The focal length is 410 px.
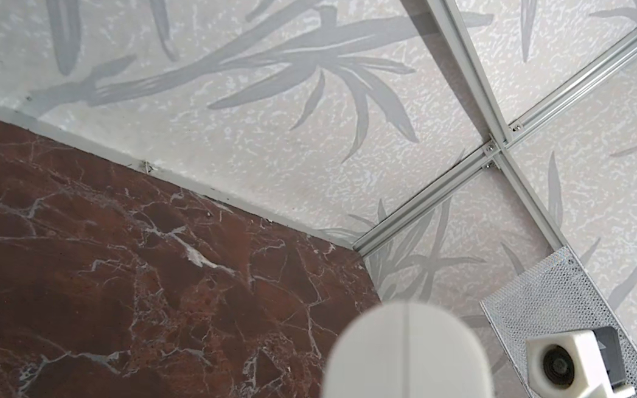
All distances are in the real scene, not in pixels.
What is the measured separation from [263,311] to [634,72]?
2.563ft

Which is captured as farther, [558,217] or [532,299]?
[558,217]

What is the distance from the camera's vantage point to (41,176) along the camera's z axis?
44.6 cm

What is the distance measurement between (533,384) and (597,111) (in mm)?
733

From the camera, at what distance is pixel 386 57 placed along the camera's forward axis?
59.5 centimetres

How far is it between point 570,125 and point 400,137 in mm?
355

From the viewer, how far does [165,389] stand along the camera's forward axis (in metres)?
0.386

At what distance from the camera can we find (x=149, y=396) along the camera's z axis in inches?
14.67

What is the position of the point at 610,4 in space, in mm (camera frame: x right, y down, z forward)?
(489, -310, 639)

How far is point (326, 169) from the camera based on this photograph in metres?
0.730

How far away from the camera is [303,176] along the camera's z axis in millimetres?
726

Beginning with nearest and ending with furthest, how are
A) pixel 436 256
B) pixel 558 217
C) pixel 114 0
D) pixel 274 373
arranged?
pixel 114 0 → pixel 274 373 → pixel 558 217 → pixel 436 256

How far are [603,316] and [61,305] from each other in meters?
0.697

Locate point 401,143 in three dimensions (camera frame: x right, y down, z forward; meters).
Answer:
(0.153, -0.092, 0.747)

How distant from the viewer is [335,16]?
0.529 metres

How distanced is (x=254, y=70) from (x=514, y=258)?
0.555m

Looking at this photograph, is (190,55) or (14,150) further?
(190,55)

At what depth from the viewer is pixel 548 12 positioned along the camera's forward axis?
2.015ft

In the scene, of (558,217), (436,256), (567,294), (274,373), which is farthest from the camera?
(436,256)

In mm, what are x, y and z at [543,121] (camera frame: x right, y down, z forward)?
(458, -153, 784)

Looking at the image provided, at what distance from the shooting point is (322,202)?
2.617 ft

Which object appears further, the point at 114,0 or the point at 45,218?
the point at 114,0

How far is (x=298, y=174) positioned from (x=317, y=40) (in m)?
0.226
